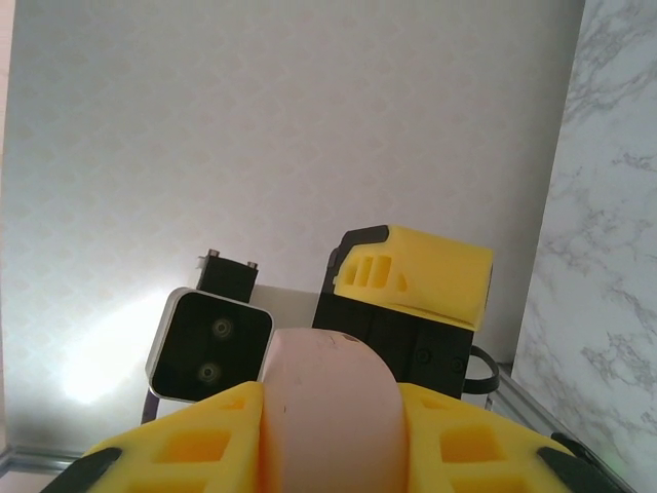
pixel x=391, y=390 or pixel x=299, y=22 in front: Pixel x=391, y=390
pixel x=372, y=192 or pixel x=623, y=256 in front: Pixel x=623, y=256
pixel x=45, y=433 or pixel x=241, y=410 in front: Pixel x=241, y=410
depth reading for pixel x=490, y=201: 74.9 cm
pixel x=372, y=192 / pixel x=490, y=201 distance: 22.2 cm
